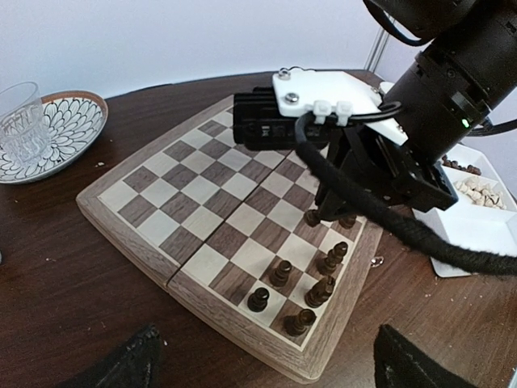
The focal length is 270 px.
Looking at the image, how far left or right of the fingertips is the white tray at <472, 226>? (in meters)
Roughly 0.336 m to the right for the white tray at <472, 226>.
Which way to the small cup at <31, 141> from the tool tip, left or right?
Left, that's it.
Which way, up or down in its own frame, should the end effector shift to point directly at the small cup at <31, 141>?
For pointing at the small cup at <31, 141>, the required vertical shift in the gripper's own frame is up.
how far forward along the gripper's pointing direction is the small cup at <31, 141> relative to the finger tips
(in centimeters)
19.9 cm from the fingertips.
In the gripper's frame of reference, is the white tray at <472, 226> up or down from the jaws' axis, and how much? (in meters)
For the arm to point straight at the white tray at <472, 226>, its up/down shift in the gripper's own frame is 0.098 m down.
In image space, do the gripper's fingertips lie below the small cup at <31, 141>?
Yes.
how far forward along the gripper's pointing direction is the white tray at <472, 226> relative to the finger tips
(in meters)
Around 0.249 m to go.
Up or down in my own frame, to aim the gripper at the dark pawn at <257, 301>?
In gripper coordinates, pointing straight at the dark pawn at <257, 301> requires the gripper to move down.
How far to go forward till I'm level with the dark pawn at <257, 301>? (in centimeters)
The dark pawn at <257, 301>: 8.8 cm.
